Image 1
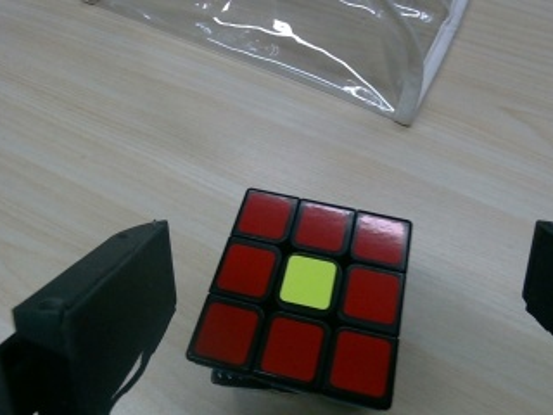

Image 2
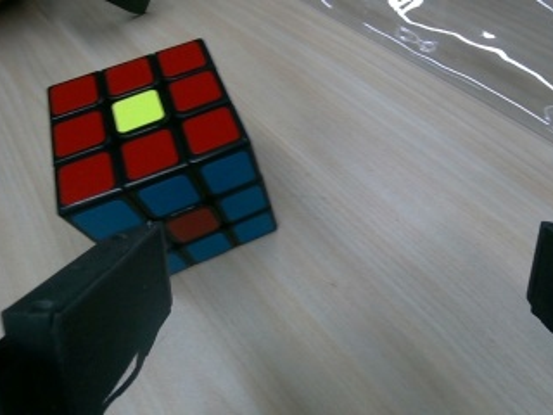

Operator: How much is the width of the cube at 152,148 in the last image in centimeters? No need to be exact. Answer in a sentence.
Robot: To grasp the cube at 152,148 in the last image, the gripper must open about 6 centimeters.
